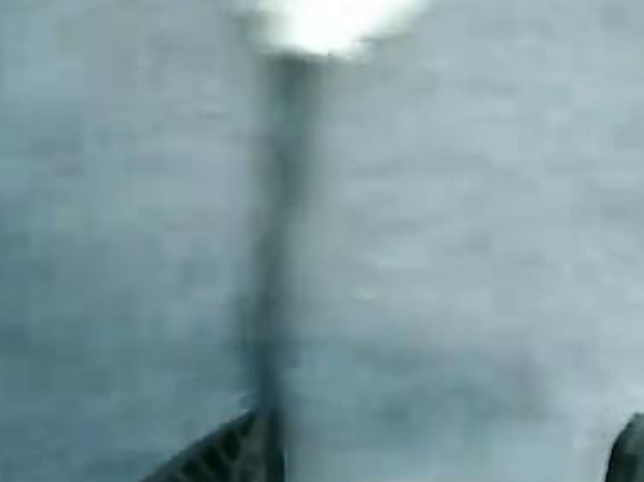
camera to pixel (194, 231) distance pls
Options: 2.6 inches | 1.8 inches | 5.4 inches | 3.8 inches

5.4 inches

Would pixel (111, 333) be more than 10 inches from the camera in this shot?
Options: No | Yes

No

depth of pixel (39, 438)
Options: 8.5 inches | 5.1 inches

5.1 inches

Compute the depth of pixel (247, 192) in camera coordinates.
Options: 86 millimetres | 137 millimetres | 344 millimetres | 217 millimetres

137 millimetres

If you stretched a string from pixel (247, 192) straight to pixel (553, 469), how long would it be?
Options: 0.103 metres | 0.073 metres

0.073 metres

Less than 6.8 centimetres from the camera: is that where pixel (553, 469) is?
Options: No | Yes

No

